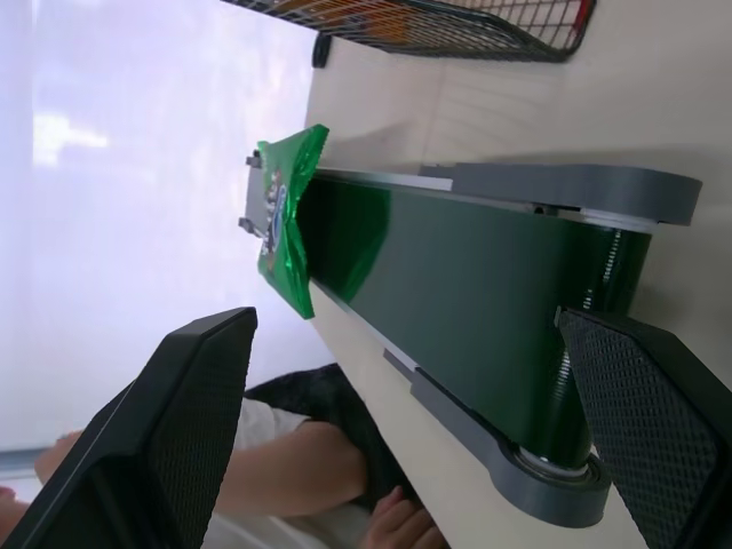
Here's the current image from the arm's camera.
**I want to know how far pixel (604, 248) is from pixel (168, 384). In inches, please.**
Straight line: 4.6 inches.

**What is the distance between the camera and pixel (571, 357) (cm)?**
9.8 centimeters, roughly.

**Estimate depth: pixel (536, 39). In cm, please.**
Pixel (536, 39) sits about 23.2 centimeters away.

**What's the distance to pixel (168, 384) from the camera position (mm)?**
I'd say 65 millimeters.

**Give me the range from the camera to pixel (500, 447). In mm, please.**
146 millimeters from the camera.

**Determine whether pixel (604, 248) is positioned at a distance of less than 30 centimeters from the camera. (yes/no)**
yes

